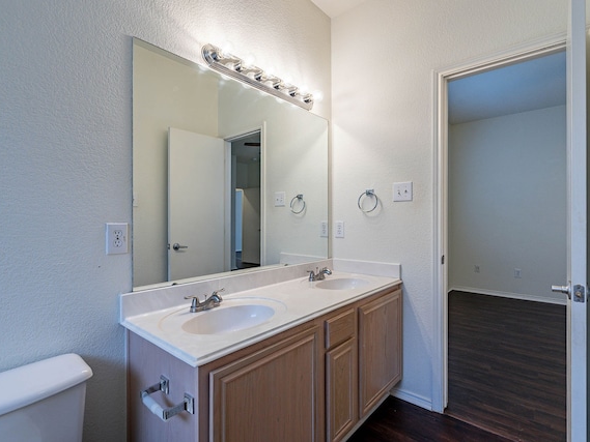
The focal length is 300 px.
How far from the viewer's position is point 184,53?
1403mm

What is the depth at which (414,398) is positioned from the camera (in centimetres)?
194

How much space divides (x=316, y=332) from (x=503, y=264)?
4154mm

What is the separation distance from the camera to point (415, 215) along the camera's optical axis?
6.23ft

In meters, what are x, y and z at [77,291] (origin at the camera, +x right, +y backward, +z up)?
(-0.79, -1.08, -0.25)

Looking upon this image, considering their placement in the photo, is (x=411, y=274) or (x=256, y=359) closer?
(x=256, y=359)

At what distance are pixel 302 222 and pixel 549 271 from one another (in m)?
3.75

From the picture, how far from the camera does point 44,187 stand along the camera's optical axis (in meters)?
1.01

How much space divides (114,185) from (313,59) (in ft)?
5.36

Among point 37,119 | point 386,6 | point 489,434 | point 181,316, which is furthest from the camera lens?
point 386,6

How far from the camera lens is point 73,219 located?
107 cm

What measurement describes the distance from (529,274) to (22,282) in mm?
5130

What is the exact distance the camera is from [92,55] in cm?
112

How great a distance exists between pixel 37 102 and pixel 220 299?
999 mm

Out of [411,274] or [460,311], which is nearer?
[411,274]

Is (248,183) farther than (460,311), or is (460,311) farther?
(460,311)

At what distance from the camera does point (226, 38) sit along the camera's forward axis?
1589 mm

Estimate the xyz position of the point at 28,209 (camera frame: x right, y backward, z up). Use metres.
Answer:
(-0.87, -0.98, 0.04)

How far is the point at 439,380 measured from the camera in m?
1.84

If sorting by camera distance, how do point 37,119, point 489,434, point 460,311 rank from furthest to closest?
point 460,311 → point 489,434 → point 37,119

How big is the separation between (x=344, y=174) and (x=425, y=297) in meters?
0.98

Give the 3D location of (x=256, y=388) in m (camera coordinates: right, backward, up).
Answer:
(-0.13, -1.03, -0.57)

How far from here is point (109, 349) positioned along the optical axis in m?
1.16
